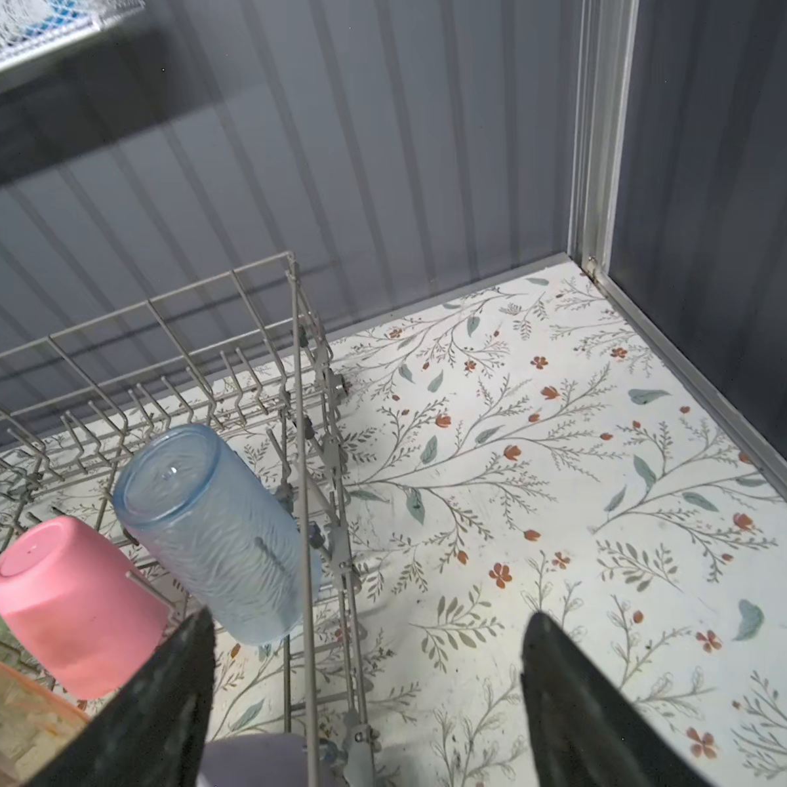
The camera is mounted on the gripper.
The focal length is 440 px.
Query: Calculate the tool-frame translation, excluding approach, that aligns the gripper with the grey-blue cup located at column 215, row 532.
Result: 8.2 centimeters to the left, then 9.1 centimeters down.
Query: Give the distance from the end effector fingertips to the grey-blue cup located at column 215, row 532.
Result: Roughly 17.3 centimeters.
